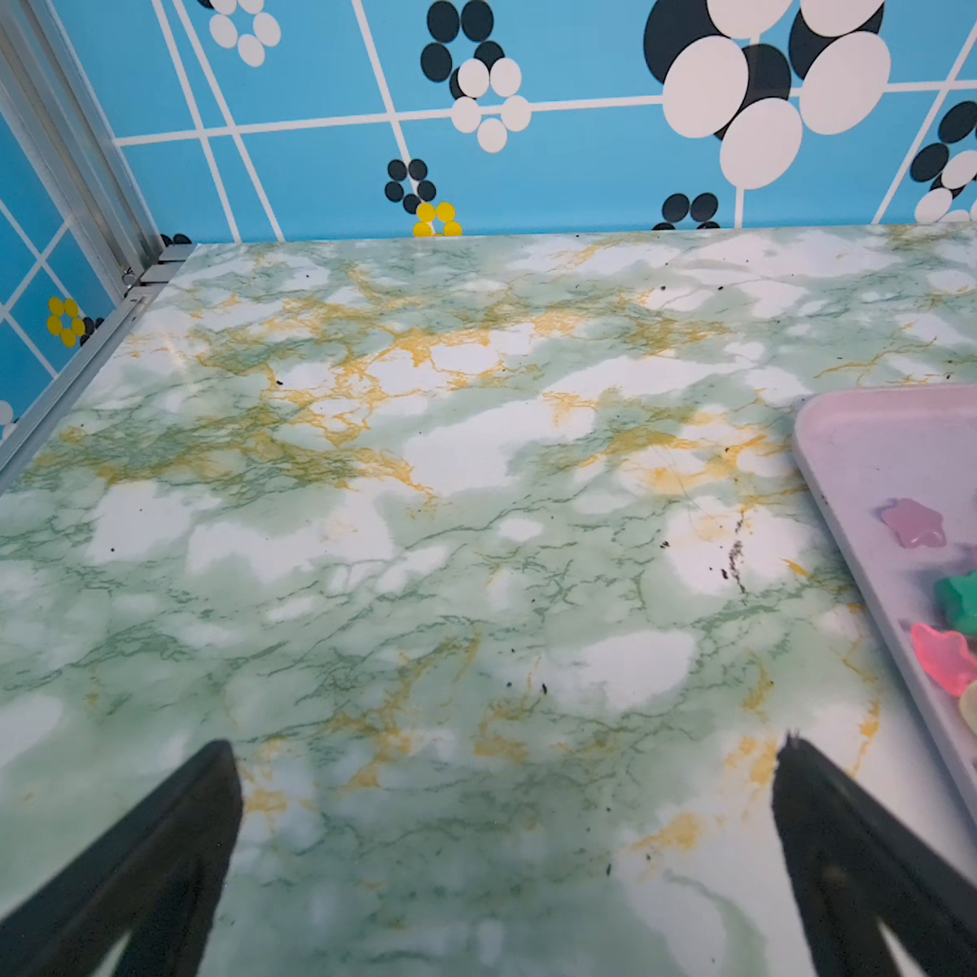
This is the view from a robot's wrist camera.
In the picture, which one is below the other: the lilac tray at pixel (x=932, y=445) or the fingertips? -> The fingertips
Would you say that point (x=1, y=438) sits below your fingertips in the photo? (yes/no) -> No
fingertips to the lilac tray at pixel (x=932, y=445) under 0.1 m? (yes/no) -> No
